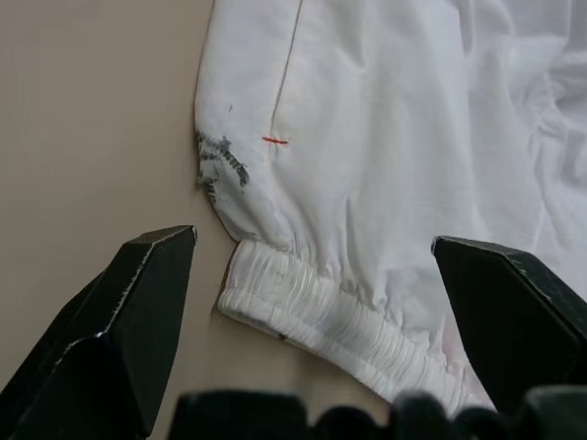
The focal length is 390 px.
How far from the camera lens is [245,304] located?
5.01 inches

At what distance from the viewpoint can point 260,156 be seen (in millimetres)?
134

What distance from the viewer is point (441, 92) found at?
17.2 centimetres

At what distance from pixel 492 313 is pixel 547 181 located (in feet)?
0.650

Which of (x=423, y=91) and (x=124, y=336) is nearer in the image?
(x=124, y=336)

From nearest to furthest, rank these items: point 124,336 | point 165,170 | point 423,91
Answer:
point 124,336 < point 165,170 < point 423,91

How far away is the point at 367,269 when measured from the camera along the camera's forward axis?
0.483 ft

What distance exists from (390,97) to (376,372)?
0.110 meters

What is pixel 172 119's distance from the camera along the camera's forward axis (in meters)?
0.131

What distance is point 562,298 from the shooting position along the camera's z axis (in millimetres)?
64

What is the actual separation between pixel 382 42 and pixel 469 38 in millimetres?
63

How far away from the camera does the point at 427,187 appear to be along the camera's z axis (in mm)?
165

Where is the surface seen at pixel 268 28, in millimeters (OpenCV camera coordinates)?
(-9, -73, 147)

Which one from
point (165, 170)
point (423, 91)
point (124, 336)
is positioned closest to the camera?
point (124, 336)

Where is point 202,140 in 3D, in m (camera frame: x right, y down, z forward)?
(-0.030, -0.027, 0.130)

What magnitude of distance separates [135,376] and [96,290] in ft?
0.051

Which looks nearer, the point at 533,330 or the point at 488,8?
the point at 533,330

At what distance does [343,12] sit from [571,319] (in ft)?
0.491

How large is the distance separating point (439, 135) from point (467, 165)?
1.8 centimetres

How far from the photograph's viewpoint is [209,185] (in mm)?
131

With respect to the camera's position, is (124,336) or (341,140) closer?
(124,336)

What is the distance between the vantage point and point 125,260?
70 mm

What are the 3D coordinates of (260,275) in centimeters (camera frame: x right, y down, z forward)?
(-1.1, 1.8, 12.9)
